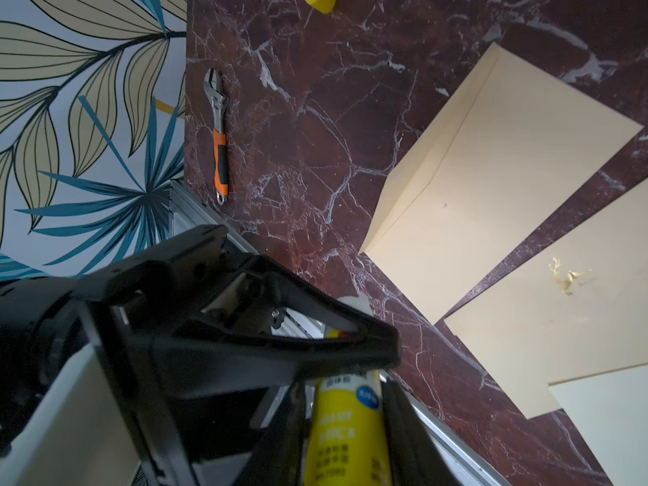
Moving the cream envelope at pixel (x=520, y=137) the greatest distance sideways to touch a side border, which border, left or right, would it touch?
left
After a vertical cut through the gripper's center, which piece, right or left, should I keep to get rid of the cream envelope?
left
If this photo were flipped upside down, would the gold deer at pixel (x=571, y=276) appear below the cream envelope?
no
